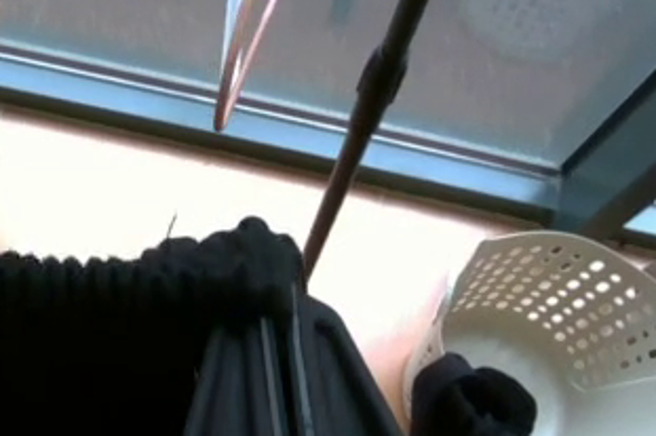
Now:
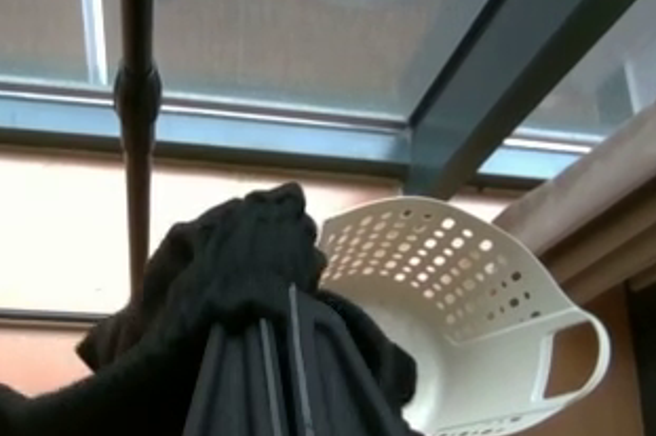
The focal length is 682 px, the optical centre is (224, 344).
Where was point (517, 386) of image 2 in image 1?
[648, 435]
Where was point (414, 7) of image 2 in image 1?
[591, 55]
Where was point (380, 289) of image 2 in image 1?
[509, 326]
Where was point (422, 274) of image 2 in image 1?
[557, 316]
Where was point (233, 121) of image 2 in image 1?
[387, 146]
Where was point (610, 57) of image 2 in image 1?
out of view
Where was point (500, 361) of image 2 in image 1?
[630, 410]
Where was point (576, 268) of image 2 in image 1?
out of view
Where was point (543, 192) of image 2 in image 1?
out of view
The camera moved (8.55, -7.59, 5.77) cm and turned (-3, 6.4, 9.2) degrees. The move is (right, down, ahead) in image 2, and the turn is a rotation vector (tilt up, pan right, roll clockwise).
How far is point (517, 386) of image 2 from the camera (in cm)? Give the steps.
In image 1: (648, 435)
Lens distortion: small
Without the rotation = (648, 435) rotated by (3, -6.4, -9.2) degrees = (554, 336)
Disparity in y = 336 − 386 = -50 px
Pixels from centre = 336 − 344 = -8 px
Depth = (focal length × move down − pixels from centre × move ahead) ÷ disparity = (682 × (-7.59) − (-8) × 5.77) ÷ (-50) = (-5176.38 − (-46.16)) ÷ (-50) = -5130.22 ÷ (-50) = 102.6 cm
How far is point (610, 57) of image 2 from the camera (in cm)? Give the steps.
In image 1: out of view, so can't triangulate
Estimated depth ≈ 111.3 cm
